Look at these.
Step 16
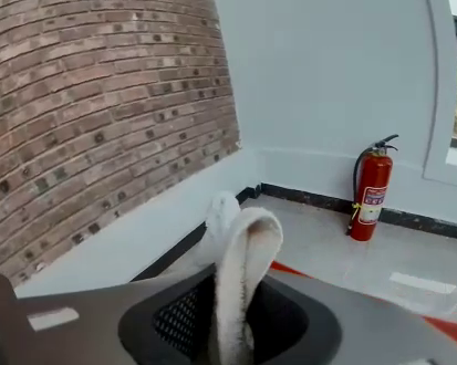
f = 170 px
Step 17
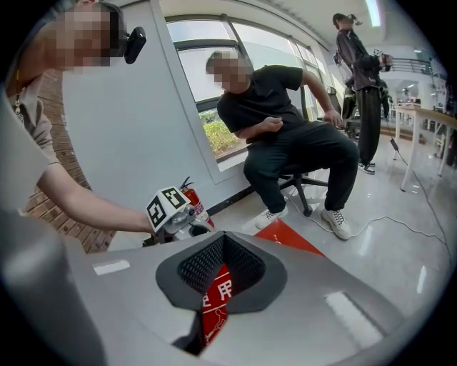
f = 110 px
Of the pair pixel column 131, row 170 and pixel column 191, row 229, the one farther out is pixel column 131, row 170.
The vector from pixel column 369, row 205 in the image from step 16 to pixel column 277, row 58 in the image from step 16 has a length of 82 cm.
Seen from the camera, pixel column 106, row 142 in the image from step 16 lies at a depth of 56 cm.
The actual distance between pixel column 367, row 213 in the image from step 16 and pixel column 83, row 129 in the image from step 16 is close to 116 cm.
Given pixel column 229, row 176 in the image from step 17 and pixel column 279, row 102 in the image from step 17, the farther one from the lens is pixel column 229, row 176 in the image from step 17.
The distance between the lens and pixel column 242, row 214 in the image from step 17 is 95 cm.
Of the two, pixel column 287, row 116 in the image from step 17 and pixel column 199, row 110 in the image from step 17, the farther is pixel column 199, row 110 in the image from step 17.
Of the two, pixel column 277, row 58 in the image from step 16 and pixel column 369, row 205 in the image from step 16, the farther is pixel column 277, row 58 in the image from step 16.
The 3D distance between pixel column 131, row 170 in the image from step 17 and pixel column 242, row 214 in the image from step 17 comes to 102 cm.
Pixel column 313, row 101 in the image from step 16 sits 72 cm from the camera.
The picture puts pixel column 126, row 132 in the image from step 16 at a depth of 61 cm.
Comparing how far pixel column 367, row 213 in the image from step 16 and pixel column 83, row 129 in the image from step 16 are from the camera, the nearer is pixel column 83, row 129 in the image from step 16.
